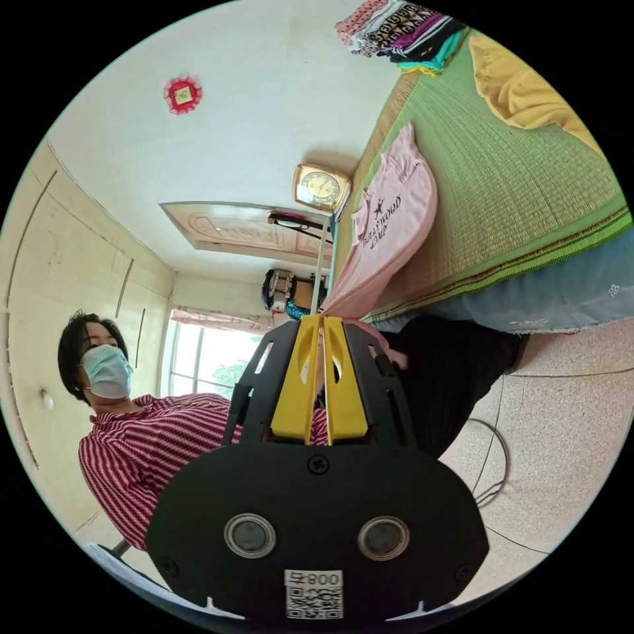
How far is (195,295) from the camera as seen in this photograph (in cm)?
273.4

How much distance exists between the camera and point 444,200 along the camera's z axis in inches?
9.03

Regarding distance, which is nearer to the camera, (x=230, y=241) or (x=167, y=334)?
(x=230, y=241)

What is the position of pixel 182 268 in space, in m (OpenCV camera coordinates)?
(-2.284, -0.900, 2.533)

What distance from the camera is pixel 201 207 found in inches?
48.83

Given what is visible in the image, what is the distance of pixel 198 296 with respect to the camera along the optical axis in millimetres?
2745

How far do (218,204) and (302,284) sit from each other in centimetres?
147.8

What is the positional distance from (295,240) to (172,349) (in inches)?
117.71

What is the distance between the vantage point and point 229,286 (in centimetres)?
286.8

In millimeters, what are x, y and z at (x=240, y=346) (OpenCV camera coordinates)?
(-1390, 415, 3060)

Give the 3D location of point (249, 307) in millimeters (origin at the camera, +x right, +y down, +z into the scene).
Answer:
(-1145, -246, 2894)

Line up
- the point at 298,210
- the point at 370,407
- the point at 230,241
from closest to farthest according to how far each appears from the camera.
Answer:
the point at 370,407, the point at 298,210, the point at 230,241

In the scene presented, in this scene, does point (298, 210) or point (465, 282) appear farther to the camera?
point (298, 210)

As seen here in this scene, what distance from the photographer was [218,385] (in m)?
2.91

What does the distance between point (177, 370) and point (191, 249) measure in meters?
2.24

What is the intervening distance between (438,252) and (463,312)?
10.1cm

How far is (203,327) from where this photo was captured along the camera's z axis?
295.9cm

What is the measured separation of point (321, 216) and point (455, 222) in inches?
48.38

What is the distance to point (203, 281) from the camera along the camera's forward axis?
2780mm

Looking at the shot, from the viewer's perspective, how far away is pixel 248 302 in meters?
2.90

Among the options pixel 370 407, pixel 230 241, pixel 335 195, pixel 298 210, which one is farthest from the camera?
pixel 230 241
